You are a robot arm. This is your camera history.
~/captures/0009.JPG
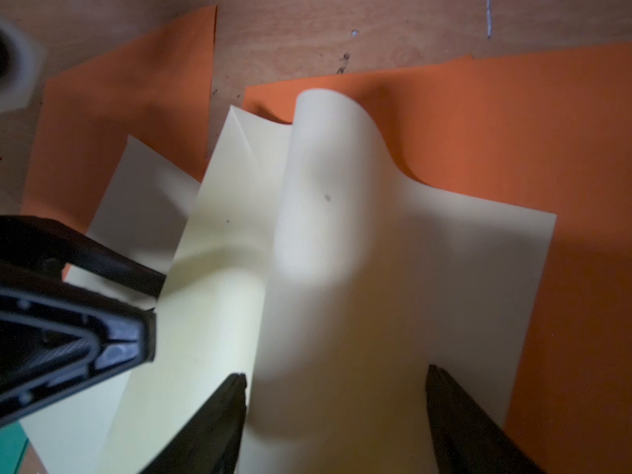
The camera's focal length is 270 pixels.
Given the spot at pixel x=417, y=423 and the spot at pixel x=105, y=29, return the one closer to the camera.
The spot at pixel x=417, y=423.
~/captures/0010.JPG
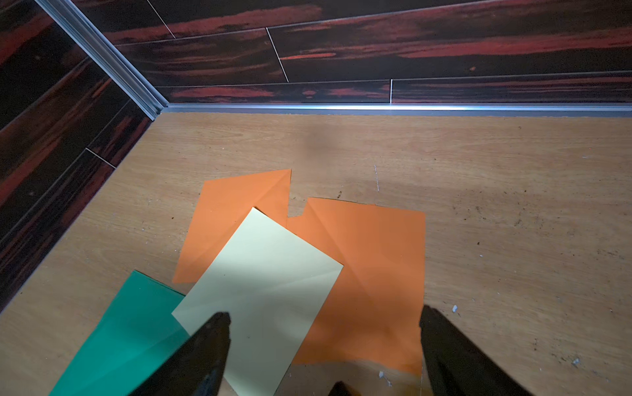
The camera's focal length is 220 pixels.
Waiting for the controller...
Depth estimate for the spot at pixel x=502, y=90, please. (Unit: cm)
40.0cm.
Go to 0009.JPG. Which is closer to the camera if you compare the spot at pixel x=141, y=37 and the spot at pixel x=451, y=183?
The spot at pixel x=451, y=183.
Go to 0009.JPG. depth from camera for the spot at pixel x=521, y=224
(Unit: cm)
9.2cm.
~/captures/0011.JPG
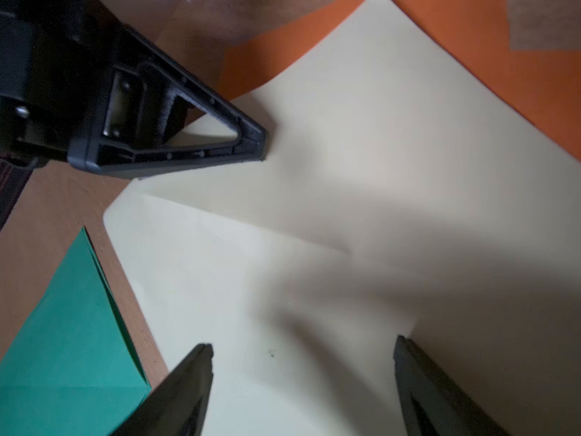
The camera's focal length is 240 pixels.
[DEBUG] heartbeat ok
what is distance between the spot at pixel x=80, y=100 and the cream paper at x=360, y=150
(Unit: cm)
13.4cm.
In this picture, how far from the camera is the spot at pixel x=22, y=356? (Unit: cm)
25.2cm.
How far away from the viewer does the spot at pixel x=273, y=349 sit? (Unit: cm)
12.3cm.
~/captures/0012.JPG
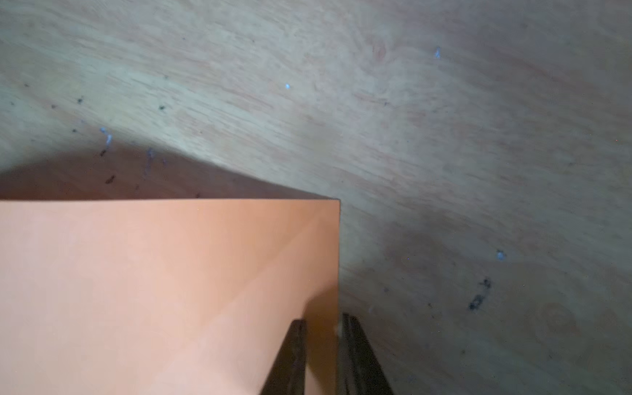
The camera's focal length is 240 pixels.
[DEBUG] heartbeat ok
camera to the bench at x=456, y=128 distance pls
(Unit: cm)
10.2cm.
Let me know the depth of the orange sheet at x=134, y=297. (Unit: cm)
9.6cm.
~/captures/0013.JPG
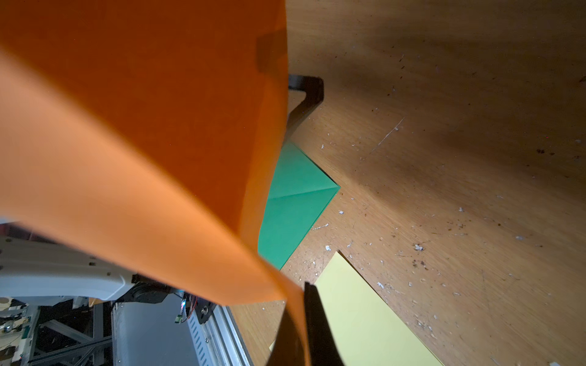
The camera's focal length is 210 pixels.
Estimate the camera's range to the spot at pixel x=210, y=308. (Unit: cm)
41.8cm.
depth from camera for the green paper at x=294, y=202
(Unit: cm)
34.9cm.
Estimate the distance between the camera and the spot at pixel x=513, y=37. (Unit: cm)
21.3cm.
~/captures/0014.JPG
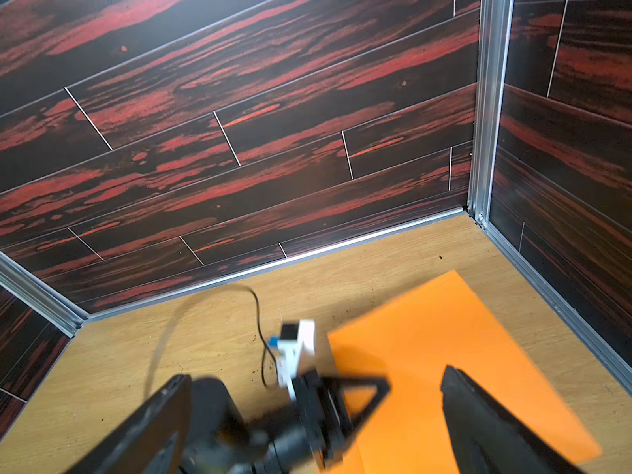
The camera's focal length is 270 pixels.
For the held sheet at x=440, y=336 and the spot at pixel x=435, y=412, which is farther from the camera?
The held sheet at x=440, y=336.
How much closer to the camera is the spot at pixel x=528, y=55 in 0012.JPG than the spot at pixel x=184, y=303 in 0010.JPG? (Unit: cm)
23.6cm.
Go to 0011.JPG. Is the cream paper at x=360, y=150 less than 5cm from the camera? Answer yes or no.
No.
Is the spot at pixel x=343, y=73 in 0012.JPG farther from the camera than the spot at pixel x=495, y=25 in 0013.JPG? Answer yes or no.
No.
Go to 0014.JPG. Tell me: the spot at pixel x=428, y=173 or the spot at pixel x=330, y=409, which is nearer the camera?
The spot at pixel x=330, y=409.
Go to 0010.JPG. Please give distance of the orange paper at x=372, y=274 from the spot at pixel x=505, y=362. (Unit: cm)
15.5cm.
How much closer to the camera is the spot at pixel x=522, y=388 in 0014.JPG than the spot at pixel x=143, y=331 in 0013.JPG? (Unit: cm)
30.6cm.
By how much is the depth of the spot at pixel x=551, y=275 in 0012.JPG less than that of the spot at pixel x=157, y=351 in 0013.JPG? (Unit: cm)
42.7cm.
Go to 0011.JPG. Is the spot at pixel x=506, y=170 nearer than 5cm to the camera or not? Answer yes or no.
No.
